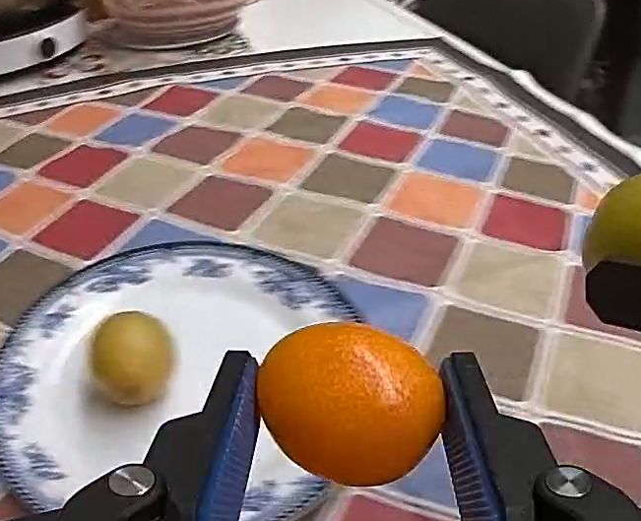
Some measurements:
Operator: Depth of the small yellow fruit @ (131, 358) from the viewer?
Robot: roughly 284 mm
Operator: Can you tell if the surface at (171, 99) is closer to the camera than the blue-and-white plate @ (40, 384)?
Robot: no
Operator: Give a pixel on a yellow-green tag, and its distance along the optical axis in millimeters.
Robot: no yellow-green tag visible
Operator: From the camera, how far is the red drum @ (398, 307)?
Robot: no red drum visible
